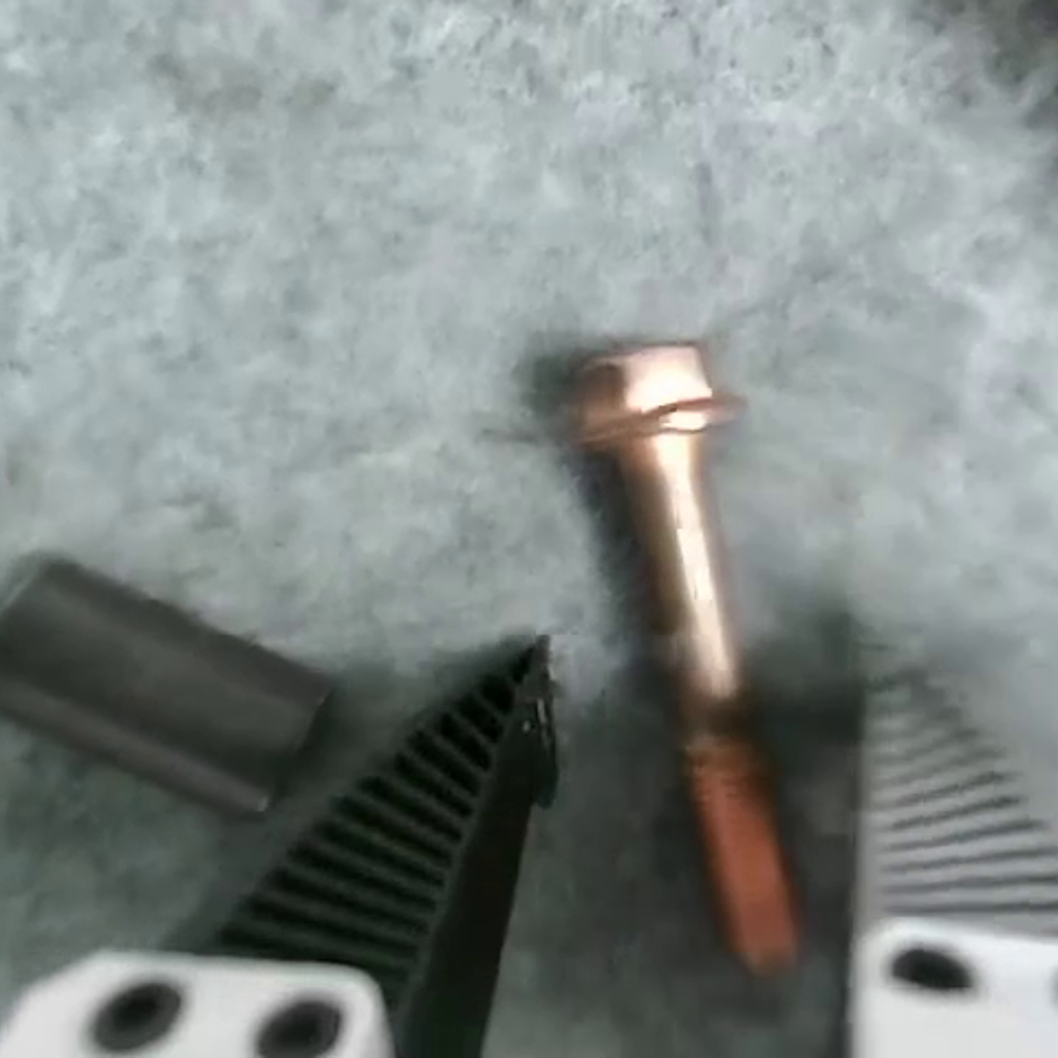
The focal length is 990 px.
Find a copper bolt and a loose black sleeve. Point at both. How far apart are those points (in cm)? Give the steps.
Copper bolt: pixel (677, 598), depth: about 11.3 cm
Loose black sleeve: pixel (146, 686), depth: about 10.6 cm
Difference across the image: about 5.8 cm
Depth difference = 11.3 - 10.6 = 0.7 cm
Straight-line distance = sqrt(difference across the image^2 + depth difference^2) = sqrt(5.8^2 + 0.7^2) = 5.8 cm
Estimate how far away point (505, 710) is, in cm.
11.7
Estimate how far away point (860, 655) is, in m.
0.120
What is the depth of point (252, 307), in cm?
11.8
